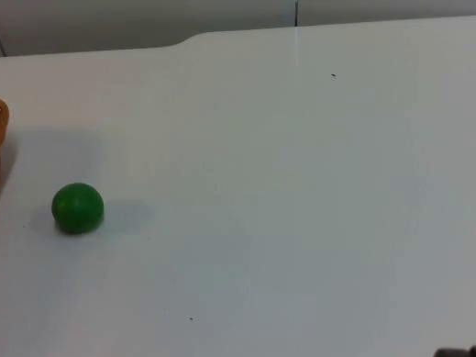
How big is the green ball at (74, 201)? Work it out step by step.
True size ≈ 4.5 cm
Endpoints: (66, 185), (89, 230)
Size in pixels = √((89 - 66)² + (230 - 185)²) = 51 px
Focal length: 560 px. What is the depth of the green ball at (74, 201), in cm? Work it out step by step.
Distance = focal length · true size / size in pixels = 560 · 4.5 / 51 = 49.4 cm
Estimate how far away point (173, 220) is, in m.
0.524
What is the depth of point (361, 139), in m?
0.595
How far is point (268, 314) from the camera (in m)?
0.454
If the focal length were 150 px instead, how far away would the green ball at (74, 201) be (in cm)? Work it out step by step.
Distance = focal length · true size / size in pixels = 150 · 4.5 / 51 = 13.2 cm
